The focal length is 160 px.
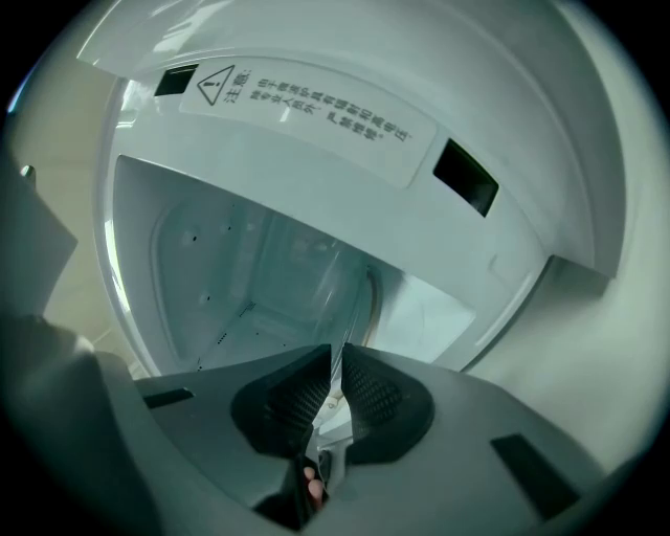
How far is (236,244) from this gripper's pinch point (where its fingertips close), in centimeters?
20.7

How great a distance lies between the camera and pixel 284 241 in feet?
0.95

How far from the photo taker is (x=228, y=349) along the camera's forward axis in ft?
0.78

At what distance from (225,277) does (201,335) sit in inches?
3.90

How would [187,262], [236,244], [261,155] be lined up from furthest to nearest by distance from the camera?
[236,244] > [187,262] > [261,155]

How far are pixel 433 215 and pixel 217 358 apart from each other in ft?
1.08

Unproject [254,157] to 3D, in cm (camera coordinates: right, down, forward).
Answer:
(-2.1, -2.8, 3.3)

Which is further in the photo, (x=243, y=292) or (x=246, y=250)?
(x=243, y=292)

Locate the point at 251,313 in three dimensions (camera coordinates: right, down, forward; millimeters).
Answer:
(-193, 107, 330)

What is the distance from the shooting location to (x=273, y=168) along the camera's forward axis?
0.04 m

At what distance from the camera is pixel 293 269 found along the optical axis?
1.030ft

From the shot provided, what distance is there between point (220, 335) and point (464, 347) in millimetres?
334

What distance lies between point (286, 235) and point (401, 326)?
9.76 inches

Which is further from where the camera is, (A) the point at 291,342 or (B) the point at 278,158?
(A) the point at 291,342

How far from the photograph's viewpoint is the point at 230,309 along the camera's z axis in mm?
270

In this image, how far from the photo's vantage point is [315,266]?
30.8cm

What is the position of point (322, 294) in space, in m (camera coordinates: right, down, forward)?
(-0.028, 0.060, 0.333)

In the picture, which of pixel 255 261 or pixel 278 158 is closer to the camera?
pixel 278 158

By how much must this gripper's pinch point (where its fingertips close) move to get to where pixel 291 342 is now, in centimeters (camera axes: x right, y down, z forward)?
(-9.4, 12.0, 22.6)

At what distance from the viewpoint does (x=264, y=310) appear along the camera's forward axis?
0.35 metres

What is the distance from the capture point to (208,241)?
160 millimetres

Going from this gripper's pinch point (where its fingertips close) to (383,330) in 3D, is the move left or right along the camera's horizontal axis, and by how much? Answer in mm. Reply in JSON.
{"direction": "right", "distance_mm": 48}

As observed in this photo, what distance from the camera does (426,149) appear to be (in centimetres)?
3.0

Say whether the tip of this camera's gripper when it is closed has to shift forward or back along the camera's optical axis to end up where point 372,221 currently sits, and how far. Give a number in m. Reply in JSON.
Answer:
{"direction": "back", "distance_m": 0.067}

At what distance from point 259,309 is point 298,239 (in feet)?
0.64

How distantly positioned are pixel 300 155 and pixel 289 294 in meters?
0.33

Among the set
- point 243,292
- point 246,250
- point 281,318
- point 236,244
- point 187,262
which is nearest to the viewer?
point 187,262
